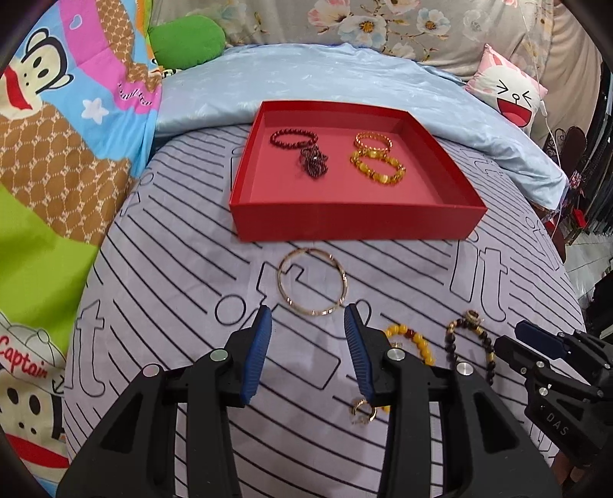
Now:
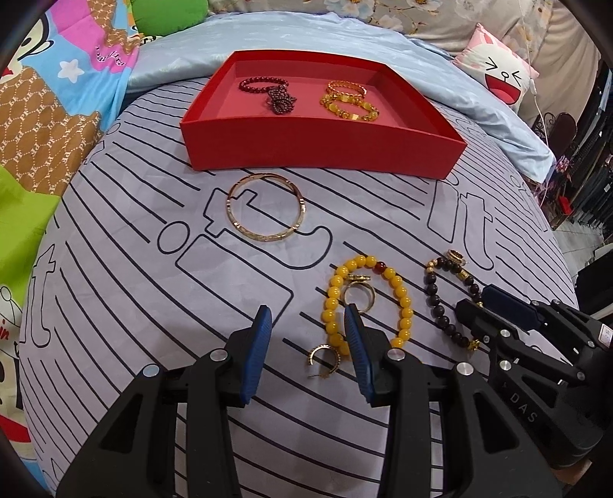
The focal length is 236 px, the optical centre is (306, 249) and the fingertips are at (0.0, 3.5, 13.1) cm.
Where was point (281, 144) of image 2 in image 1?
[324, 224]
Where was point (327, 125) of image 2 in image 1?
[363, 208]
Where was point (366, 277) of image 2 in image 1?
[399, 342]
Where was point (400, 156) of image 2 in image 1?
[427, 226]
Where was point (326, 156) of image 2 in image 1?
[363, 231]
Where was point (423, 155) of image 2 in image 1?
[448, 223]
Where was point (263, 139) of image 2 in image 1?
[308, 220]
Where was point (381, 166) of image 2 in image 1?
[411, 235]
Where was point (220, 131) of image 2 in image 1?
[268, 213]
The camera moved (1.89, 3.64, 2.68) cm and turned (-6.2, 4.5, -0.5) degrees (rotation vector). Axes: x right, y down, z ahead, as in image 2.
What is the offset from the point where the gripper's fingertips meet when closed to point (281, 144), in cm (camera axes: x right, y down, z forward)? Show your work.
Same point in image 1: (324, 224)
Lens distortion: too large to triangulate
Estimated depth ≈ 16.3 cm
Right of the camera ≈ -1.9 cm
Down from the camera ≈ -7.7 cm
Offset = (right, down, depth) − fingertips = (-1.9, -7.7, 16.3) − (0.0, 3.5, 13.1) = (-1.9, -11.2, 3.2) cm
Between the fingers? no
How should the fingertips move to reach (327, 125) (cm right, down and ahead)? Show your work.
Same point in image 1: (363, 208)
Lens distortion: too large to triangulate
Estimated depth ≈ 14.9 cm
Right of the camera ≈ 1.5 cm
Down from the camera ≈ -8.7 cm
Offset = (right, down, depth) − fingertips = (1.5, -8.7, 14.9) − (0.0, 3.5, 13.1) = (1.5, -12.2, 1.8) cm
Between the fingers? no
